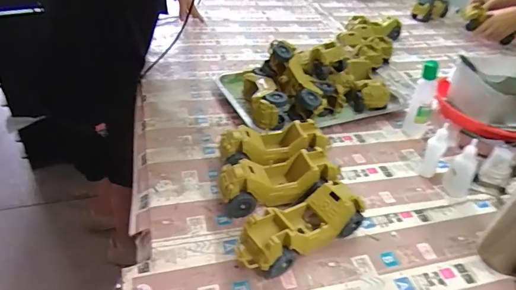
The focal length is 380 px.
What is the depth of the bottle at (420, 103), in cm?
67.6
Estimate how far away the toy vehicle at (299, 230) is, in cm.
46.1
